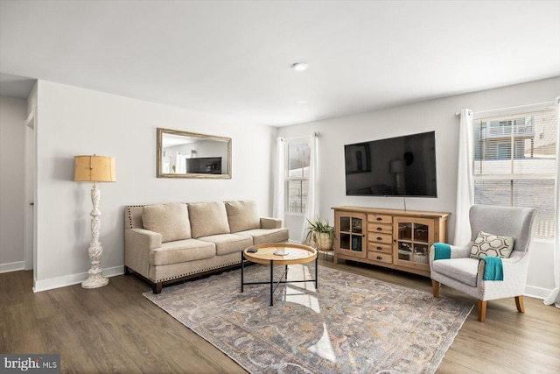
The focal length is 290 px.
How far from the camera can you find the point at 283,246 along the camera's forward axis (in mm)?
3793

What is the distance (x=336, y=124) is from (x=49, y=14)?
4.07 m

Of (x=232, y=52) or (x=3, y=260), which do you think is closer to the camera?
(x=232, y=52)

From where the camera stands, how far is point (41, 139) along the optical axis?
3.36 metres

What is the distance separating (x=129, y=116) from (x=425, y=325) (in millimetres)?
4277

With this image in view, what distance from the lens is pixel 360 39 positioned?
240cm

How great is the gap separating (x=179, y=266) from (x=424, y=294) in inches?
111

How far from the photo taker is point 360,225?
434 centimetres

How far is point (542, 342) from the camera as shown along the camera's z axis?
7.55 ft

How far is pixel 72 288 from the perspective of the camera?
343 cm

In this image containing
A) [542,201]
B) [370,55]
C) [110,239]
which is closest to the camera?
[370,55]

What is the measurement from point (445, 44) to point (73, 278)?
4.73m

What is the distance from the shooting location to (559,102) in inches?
121

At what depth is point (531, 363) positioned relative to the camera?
6.64 feet

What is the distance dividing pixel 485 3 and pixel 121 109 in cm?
406

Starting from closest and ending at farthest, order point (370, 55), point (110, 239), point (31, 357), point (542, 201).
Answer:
point (31, 357) → point (370, 55) → point (542, 201) → point (110, 239)

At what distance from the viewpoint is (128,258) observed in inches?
152

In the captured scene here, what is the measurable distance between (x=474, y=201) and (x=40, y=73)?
17.4ft

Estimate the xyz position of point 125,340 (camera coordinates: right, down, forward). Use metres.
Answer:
(-1.22, 1.21, 2.30)

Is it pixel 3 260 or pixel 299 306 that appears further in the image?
pixel 3 260

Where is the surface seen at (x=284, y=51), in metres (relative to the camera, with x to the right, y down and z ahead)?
(0.04, -1.21, 2.61)

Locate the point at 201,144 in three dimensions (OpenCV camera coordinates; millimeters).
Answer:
(-1296, -695, 4828)

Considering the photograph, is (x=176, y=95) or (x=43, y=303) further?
(x=176, y=95)
